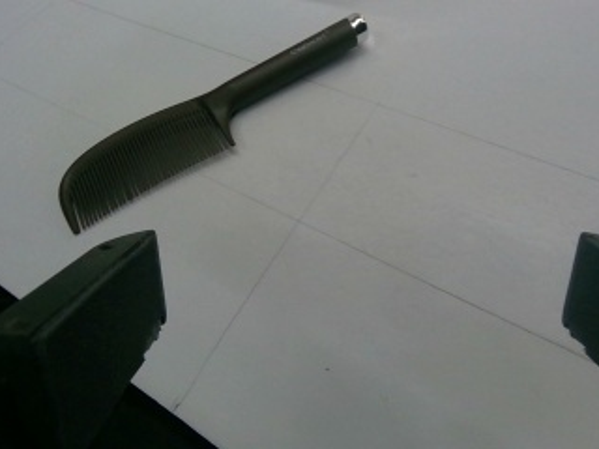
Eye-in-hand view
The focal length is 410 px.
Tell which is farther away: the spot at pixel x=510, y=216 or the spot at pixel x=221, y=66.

The spot at pixel x=221, y=66 is the farther one.

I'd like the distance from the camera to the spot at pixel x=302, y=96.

Around 0.263m.

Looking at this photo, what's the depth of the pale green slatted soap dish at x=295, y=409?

I can't find the pale green slatted soap dish in this picture.

